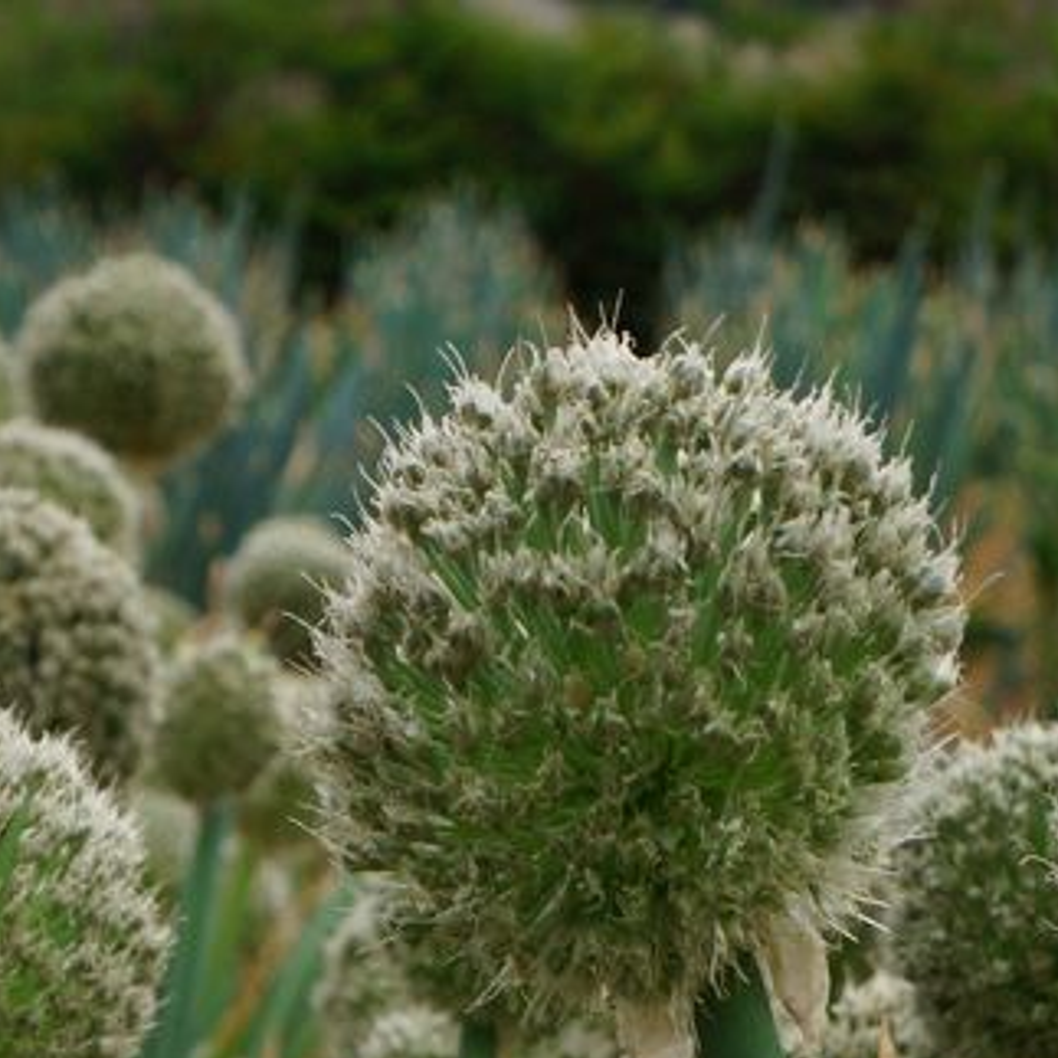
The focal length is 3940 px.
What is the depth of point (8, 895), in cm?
42.7
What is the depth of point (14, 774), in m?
0.437
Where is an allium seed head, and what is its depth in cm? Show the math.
Location: (633, 673)
Opposite edges: (522, 1000), (738, 365)
Apparent size = √((738 − 522)² + (1000 − 365)²) = 671 px
True size ≈ 6.7 cm
Depth = focal length × true size / apparent size = 3940 × 6.7 / 671 = 39.3 cm
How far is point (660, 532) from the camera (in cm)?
38.8
